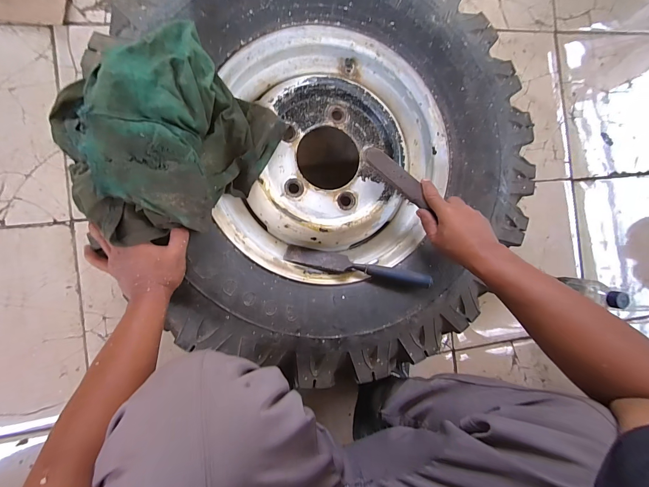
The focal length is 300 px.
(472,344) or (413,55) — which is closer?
(413,55)

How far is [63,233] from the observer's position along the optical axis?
1.972 ft

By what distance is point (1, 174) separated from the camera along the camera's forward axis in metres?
0.582

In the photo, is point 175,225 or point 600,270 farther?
point 600,270

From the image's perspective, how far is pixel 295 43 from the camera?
0.520 meters

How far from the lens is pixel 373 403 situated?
0.574 metres

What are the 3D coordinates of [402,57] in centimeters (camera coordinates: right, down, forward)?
(13.9, -33.3, 53.8)

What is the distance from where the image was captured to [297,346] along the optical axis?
1.548 feet

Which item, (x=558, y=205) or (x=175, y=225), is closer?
(x=175, y=225)

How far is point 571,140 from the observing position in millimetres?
828

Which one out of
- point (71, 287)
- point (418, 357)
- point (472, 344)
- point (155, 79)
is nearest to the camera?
point (155, 79)

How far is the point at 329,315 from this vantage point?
1.590 feet

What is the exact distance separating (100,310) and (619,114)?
4.612 feet

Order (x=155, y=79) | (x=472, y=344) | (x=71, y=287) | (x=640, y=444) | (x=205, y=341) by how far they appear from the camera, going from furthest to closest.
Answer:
(x=472, y=344) → (x=71, y=287) → (x=205, y=341) → (x=155, y=79) → (x=640, y=444)

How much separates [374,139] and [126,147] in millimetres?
392

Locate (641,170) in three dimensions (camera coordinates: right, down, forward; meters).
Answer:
(0.886, -0.204, 0.839)

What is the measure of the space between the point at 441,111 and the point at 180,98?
17.14 inches

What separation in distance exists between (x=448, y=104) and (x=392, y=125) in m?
0.106

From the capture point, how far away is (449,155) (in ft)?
1.804

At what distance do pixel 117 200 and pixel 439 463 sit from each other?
1.658 ft

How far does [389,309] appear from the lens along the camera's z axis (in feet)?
1.640

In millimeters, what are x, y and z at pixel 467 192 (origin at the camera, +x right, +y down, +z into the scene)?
(255, -90, 535)

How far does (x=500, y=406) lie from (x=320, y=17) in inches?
24.29
